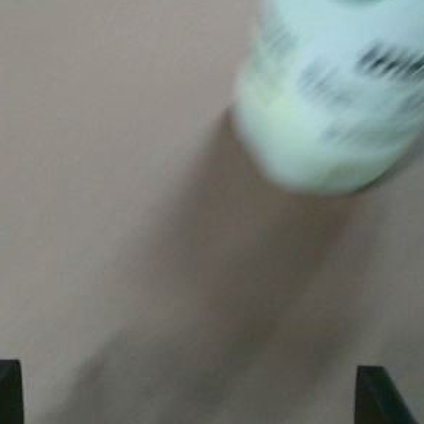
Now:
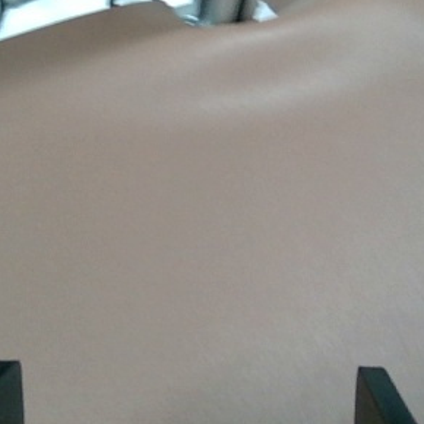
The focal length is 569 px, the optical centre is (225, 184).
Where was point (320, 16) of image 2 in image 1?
out of view
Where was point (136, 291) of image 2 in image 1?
out of view
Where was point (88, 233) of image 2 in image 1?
out of view
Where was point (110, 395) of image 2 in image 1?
out of view
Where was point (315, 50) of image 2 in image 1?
out of view
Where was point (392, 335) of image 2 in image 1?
out of view
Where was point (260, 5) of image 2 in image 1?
out of view
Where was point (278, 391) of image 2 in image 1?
out of view
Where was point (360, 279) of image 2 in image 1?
out of view
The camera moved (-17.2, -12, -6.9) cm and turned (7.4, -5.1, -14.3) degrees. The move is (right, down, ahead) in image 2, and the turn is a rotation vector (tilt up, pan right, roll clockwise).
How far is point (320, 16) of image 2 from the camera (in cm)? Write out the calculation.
Same point in image 1: out of view, so can't triangulate
Estimated depth ≈ 45.7 cm
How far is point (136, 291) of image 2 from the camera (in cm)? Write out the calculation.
Same point in image 1: out of view, so can't triangulate
Estimated depth ≈ 30.8 cm
